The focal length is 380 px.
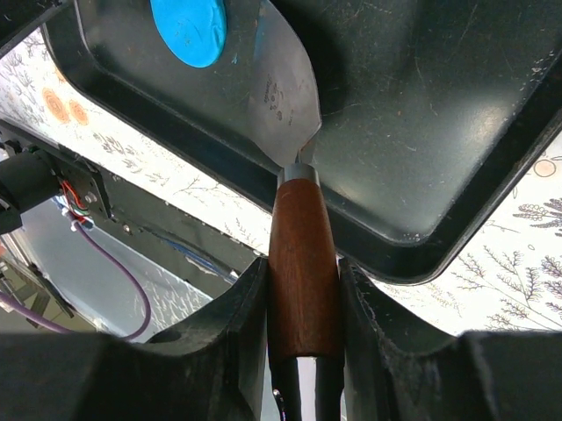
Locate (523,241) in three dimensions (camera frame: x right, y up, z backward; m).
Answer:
(0.134, -0.017, -0.199)

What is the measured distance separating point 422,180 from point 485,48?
0.251ft

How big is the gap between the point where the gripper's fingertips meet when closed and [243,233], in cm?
20.4

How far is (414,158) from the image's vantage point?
210 mm

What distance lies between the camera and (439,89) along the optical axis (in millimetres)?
182

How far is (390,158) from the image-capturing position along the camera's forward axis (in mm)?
219

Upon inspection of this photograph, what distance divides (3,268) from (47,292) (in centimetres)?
38.4

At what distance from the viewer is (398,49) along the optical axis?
183 millimetres

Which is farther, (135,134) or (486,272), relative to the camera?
(135,134)

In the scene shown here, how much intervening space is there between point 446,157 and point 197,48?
6.71 inches

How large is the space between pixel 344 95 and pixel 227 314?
162 mm

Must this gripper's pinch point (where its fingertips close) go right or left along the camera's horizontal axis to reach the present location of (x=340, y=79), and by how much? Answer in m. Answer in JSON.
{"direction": "right", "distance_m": 0.024}

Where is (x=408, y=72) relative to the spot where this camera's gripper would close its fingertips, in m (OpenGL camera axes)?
(0.055, 0.089, -0.038)

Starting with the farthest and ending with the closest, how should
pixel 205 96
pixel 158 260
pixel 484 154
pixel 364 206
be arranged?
1. pixel 158 260
2. pixel 205 96
3. pixel 364 206
4. pixel 484 154

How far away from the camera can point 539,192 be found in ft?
0.593

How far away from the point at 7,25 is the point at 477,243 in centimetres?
30.5

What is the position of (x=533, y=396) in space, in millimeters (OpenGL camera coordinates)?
(20, -15, -29)

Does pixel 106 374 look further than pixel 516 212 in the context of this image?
No

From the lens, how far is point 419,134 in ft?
0.658

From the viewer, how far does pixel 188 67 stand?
0.272 meters

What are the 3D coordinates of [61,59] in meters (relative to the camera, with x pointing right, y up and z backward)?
(-0.171, 0.119, -0.309)

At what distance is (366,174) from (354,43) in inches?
3.03

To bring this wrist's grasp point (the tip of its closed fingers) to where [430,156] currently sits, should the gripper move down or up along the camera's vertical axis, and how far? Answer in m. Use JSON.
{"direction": "up", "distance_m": 0.050}

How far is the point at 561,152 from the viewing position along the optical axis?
6.52 inches

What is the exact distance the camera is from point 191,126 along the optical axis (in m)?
0.304

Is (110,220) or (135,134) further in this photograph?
(110,220)

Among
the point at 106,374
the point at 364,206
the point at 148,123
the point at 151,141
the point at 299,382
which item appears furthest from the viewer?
the point at 151,141
